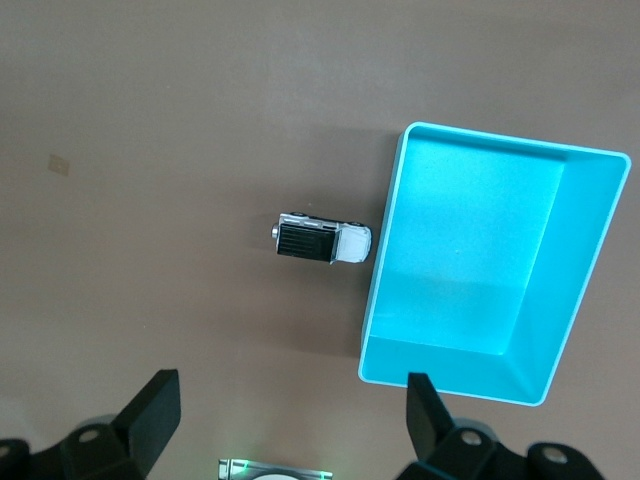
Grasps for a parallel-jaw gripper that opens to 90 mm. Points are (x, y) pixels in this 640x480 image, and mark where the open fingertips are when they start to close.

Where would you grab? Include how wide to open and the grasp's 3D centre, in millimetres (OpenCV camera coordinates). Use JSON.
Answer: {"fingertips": [[312, 264], [328, 208]], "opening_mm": 82, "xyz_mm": [-3, -6, 521]}

